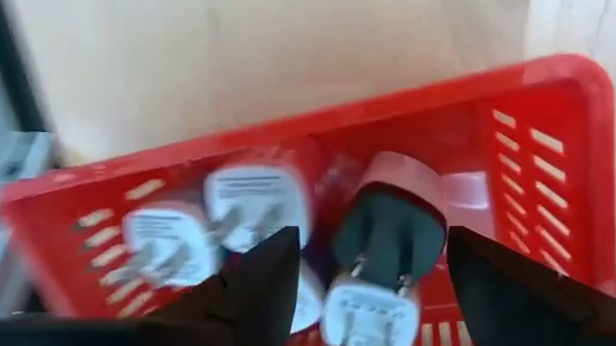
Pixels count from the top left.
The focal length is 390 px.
Is the robot hand farther right than the red basket at (x=515, y=121)?
no

quick one: in the image, would the small charger plug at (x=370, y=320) go down or up to get to the red basket at (x=515, y=121)?
up

Would a person carrying the small charger plug over to the red basket at (x=515, y=121) have to move it toward the right or the left side of the photo?
right

